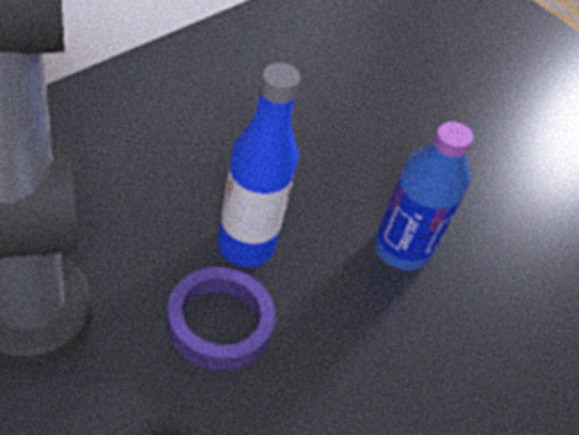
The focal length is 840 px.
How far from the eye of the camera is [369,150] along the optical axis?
1.007 metres

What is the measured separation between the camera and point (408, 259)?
893 mm

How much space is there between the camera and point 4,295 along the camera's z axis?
70.4 centimetres

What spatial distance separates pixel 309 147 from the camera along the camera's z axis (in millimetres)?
997

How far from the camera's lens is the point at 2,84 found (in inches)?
21.43

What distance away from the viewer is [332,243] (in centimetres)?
91.4

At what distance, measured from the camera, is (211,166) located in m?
0.956

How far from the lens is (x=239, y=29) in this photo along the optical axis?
43.72 inches

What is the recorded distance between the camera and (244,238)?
841mm
